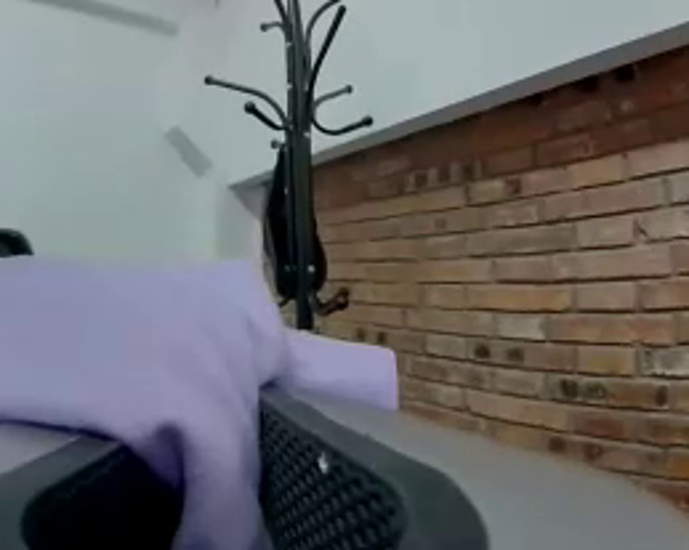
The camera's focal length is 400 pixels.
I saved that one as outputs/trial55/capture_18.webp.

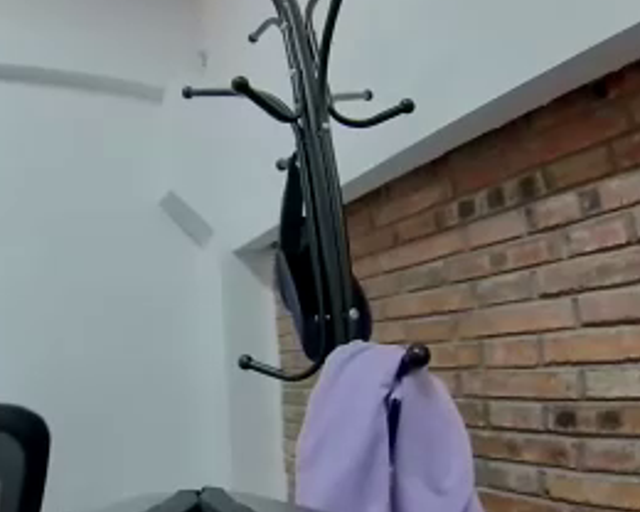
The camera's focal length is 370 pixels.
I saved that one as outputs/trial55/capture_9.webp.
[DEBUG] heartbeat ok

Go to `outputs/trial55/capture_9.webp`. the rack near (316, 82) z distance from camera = 0.50m
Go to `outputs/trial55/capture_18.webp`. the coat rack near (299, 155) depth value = 0.70m
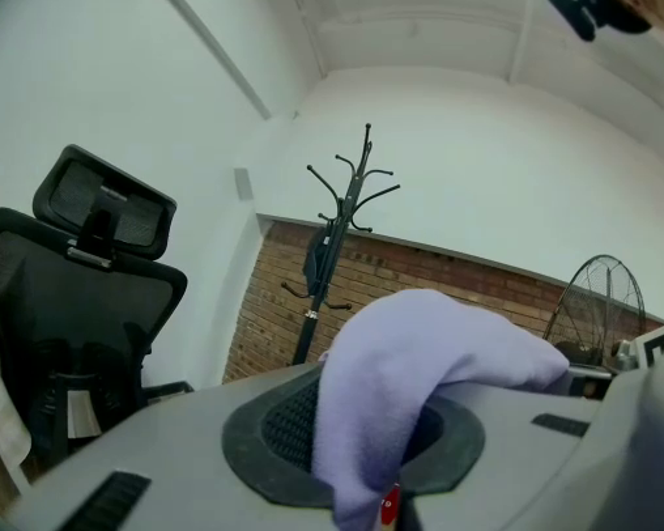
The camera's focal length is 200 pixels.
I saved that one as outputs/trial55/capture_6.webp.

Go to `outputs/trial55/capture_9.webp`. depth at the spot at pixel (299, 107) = 0.50m
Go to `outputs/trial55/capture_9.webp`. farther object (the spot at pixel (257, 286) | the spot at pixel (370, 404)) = The spot at pixel (257, 286)
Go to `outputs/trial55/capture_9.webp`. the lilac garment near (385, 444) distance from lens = 0.31m
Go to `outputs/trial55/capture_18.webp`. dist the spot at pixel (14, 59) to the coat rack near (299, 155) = 1.19m
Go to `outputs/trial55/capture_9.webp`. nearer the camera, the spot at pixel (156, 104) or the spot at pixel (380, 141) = The spot at pixel (380, 141)
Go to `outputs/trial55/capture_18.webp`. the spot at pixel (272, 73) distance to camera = 1.22m
